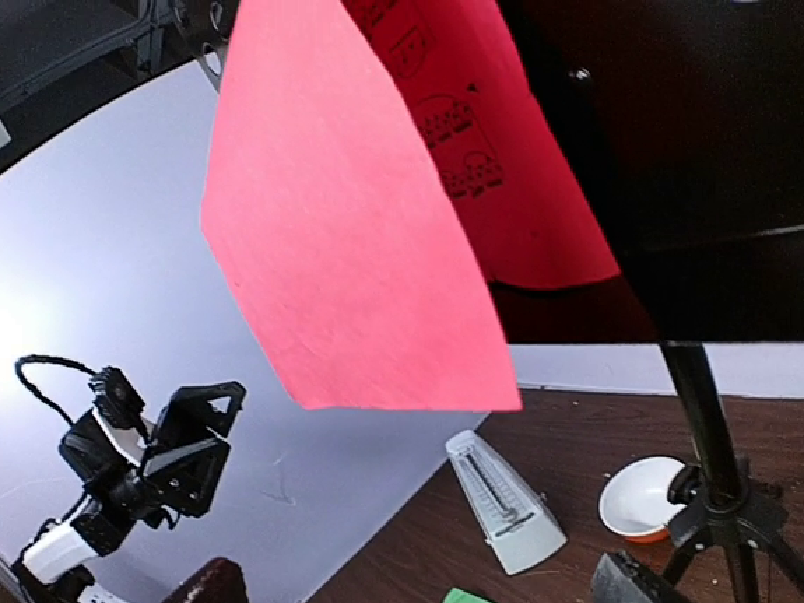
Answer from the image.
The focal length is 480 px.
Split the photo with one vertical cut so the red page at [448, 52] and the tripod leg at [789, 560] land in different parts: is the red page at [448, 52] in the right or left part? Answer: left
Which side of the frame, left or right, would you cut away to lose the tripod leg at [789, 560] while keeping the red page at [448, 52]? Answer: right
